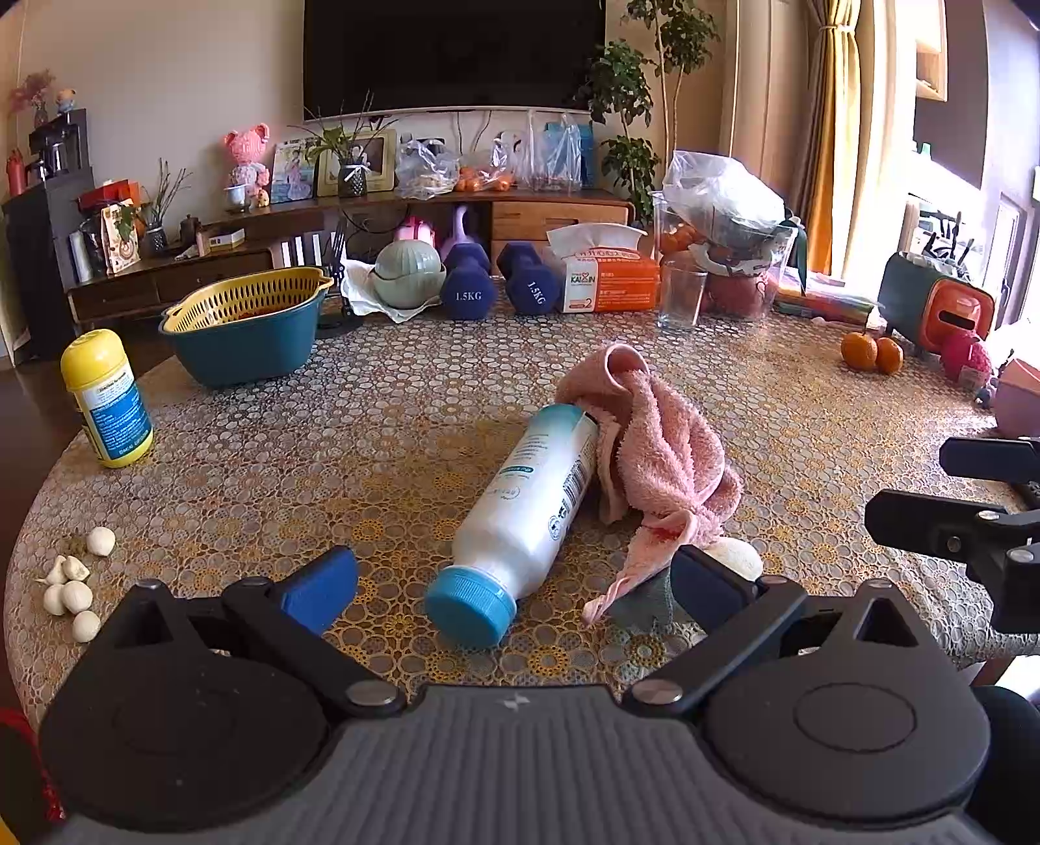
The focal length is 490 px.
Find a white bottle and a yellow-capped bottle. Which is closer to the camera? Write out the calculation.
White bottle: pixel (530, 498), depth: about 24.1 cm
Yellow-capped bottle: pixel (108, 400), depth: about 28.3 cm
Depths: 24.1 < 28.3
Answer: white bottle
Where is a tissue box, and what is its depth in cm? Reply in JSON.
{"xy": [608, 277], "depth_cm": 56.7}
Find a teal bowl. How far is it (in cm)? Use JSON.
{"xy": [244, 322], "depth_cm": 36.8}
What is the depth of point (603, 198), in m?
1.640
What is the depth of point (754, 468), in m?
0.343
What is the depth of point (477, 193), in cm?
161.8
